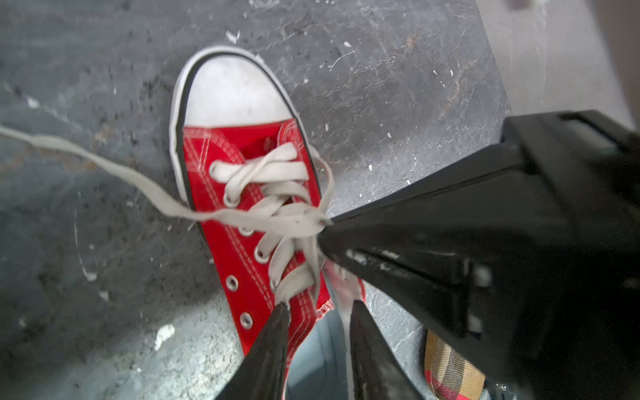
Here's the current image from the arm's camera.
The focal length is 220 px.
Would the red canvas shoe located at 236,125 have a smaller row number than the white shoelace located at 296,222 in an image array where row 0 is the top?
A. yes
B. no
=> A
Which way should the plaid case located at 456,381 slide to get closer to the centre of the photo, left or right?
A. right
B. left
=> B
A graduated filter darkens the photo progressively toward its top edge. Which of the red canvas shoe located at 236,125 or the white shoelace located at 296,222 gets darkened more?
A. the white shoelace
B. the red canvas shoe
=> B
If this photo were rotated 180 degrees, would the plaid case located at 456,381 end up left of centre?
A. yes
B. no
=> A
